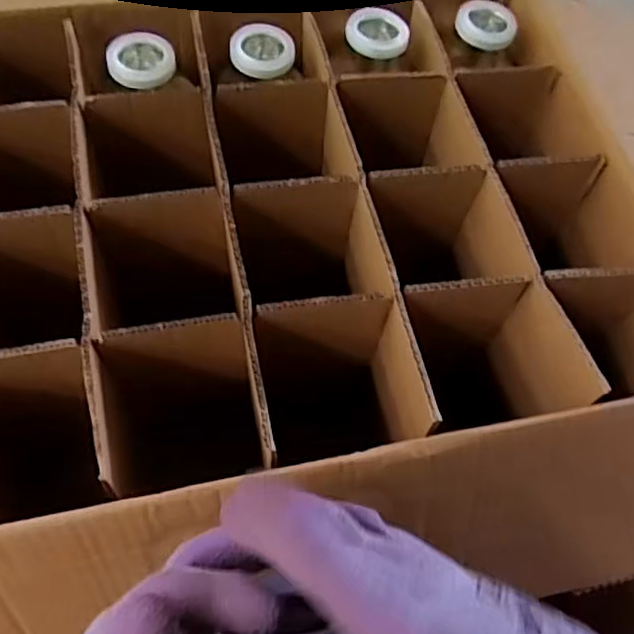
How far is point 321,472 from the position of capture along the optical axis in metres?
0.365

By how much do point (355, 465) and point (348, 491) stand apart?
0.056 ft

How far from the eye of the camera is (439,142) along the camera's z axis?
57.8 centimetres

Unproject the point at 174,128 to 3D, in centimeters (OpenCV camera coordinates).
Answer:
(-11.9, -15.8, 53.4)

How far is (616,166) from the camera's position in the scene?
0.496 metres

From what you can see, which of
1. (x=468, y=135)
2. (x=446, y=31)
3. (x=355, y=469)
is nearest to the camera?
(x=355, y=469)

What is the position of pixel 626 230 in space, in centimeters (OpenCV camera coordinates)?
(24.1, -6.7, 49.7)

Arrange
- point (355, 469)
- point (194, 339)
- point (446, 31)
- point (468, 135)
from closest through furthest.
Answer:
1. point (355, 469)
2. point (194, 339)
3. point (468, 135)
4. point (446, 31)

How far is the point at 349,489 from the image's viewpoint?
374mm

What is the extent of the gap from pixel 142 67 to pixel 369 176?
0.221 m

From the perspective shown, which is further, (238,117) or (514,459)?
(238,117)

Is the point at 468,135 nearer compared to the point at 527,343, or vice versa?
the point at 527,343

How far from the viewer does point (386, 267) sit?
17.39 inches

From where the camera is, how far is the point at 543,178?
22.63 inches

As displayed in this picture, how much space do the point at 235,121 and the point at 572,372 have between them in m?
0.333

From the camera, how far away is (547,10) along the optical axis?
0.558 m

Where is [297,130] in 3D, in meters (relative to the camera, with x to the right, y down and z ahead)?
(-0.017, -0.165, 0.564)

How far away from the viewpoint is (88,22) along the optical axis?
0.547 m

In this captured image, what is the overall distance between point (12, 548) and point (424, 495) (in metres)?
0.239

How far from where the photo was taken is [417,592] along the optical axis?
205 mm

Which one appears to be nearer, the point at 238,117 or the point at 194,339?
the point at 194,339

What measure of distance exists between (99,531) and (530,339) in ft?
1.039

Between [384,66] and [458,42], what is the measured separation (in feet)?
0.236
